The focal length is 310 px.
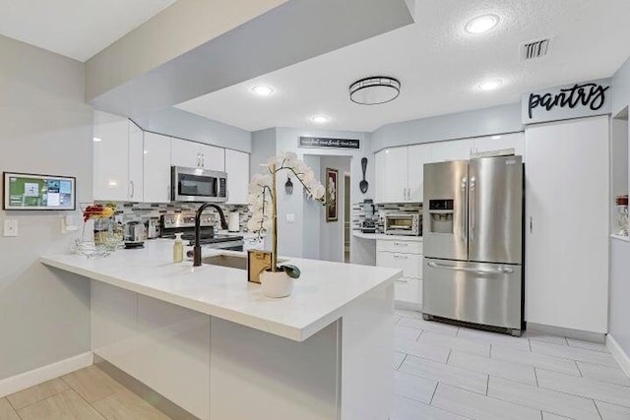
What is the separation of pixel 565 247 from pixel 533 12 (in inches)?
86.6

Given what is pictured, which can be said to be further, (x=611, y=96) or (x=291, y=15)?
(x=611, y=96)

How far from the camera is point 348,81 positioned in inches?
111

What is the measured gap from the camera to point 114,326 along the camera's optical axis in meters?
2.19

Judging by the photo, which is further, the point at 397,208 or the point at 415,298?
the point at 397,208

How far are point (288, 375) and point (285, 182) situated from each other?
3.32 metres

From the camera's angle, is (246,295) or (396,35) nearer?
(246,295)

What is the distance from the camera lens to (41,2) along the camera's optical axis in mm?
1711

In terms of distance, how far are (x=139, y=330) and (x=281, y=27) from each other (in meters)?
1.94

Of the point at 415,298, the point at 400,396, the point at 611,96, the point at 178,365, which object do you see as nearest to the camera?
the point at 178,365

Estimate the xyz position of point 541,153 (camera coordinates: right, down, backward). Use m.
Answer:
(2.23, -0.55, -3.05)

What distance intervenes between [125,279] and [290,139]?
127 inches

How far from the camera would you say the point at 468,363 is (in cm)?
250

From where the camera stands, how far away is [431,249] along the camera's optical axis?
3459 millimetres

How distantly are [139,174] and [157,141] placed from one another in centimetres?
46

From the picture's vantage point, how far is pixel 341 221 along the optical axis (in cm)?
612

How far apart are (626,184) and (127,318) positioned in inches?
162

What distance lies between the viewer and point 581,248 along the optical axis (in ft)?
9.48

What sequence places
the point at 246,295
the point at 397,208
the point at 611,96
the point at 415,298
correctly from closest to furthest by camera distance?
the point at 246,295 → the point at 611,96 → the point at 415,298 → the point at 397,208

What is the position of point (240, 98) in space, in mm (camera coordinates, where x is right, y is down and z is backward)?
(-796, -1191, -3322)

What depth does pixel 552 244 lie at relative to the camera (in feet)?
9.88

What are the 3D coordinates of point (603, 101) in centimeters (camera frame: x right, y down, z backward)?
(255, -96, -274)

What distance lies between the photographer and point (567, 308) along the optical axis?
116 inches
